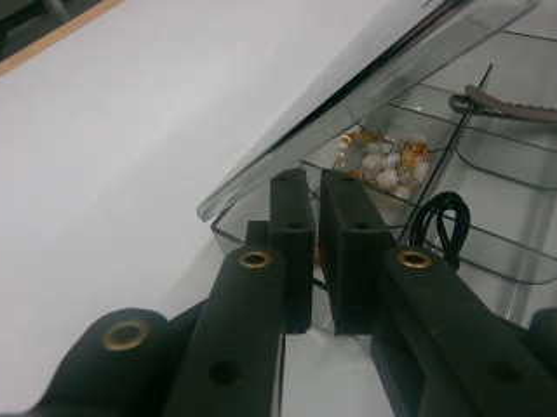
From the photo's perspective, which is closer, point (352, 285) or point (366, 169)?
point (352, 285)

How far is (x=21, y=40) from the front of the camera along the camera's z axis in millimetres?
1658

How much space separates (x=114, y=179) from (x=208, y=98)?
88 mm

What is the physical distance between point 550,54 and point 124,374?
239 mm

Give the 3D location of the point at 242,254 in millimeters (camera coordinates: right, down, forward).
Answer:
(-7, 9, 76)

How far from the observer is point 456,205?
0.15m

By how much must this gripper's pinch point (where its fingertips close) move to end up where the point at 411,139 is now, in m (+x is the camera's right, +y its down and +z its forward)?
(0.057, -0.038, 0.084)

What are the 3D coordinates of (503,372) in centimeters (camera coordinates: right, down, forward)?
(3.2, 2.3, 5.2)

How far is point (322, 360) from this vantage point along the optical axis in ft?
0.50

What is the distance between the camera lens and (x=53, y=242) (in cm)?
20.5

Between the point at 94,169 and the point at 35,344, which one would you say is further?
the point at 94,169

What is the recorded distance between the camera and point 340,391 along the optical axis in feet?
0.47

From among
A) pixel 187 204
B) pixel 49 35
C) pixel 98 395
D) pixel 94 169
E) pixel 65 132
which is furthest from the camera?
pixel 49 35

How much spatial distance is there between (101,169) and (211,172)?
0.236 ft

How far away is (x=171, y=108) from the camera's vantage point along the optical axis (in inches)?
10.51

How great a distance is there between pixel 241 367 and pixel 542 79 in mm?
234

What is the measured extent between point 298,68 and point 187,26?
0.13 m

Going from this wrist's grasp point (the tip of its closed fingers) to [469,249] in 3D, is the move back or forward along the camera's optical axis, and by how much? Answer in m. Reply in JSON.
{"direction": "forward", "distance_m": 0.060}

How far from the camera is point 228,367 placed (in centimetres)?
5.3

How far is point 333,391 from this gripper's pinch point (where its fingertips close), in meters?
0.08

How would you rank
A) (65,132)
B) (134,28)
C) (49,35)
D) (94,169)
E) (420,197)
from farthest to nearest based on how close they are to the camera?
(49,35), (134,28), (65,132), (94,169), (420,197)

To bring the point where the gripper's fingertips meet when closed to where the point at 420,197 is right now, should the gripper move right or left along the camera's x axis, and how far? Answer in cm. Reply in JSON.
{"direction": "right", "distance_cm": 6.0}

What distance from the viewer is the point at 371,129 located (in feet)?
0.73

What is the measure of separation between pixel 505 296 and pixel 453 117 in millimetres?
115

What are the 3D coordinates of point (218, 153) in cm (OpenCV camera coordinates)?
(-3.7, -3.4, 23.2)

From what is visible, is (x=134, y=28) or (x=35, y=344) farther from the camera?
(x=134, y=28)

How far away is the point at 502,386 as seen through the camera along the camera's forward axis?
0.05 m
